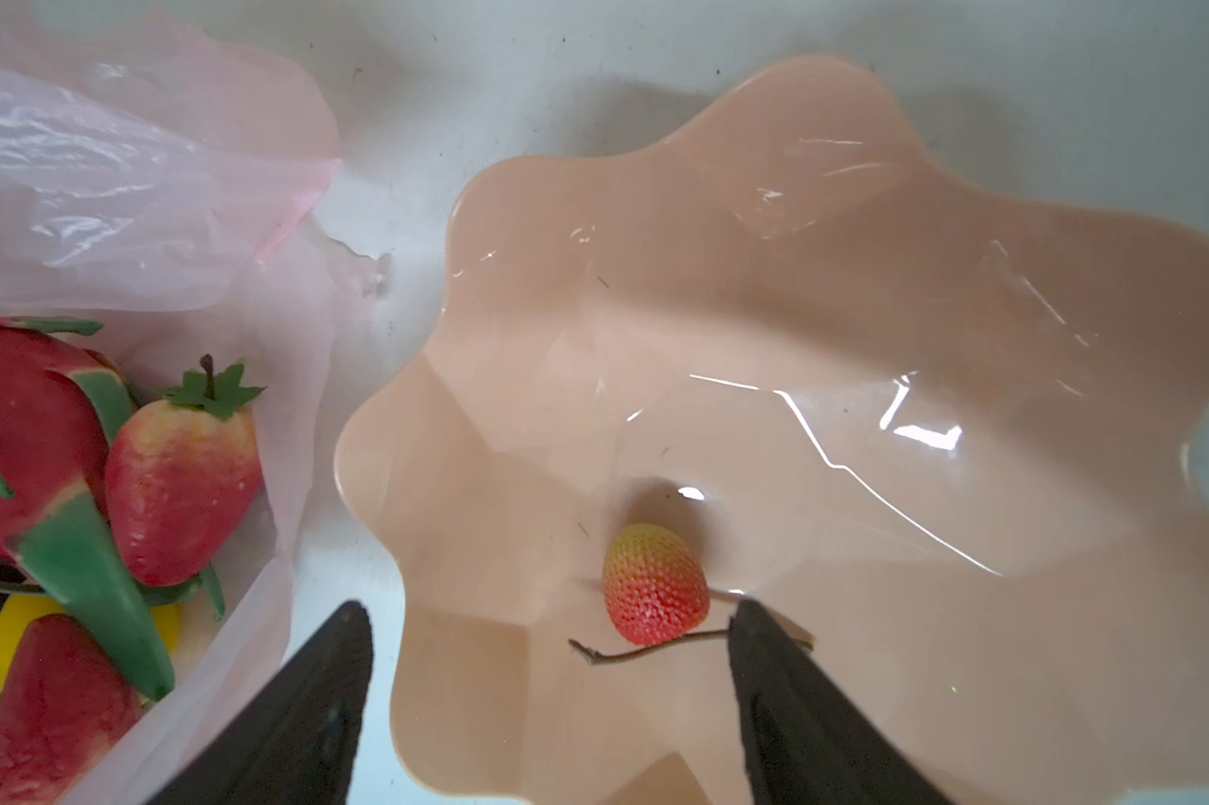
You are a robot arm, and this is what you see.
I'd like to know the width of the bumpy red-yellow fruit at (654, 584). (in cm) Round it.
4 centimeters
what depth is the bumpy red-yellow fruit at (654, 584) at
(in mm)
181 millimeters
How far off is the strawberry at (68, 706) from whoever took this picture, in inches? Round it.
8 inches
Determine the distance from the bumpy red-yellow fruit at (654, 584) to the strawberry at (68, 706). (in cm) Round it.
23 centimeters
